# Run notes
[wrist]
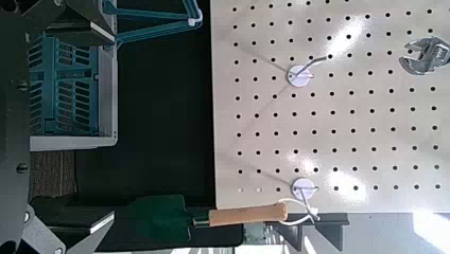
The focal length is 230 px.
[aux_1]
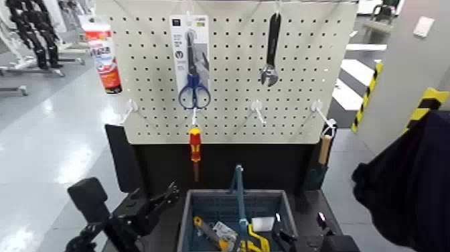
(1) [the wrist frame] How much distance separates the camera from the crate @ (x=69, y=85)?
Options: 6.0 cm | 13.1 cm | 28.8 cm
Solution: 28.8 cm
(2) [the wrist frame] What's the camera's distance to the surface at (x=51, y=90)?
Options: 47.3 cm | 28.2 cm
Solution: 28.2 cm
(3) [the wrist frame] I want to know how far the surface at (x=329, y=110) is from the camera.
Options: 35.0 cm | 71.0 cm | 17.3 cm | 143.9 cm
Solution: 35.0 cm
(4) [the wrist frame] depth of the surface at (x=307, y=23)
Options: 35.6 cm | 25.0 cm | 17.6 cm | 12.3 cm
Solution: 35.6 cm
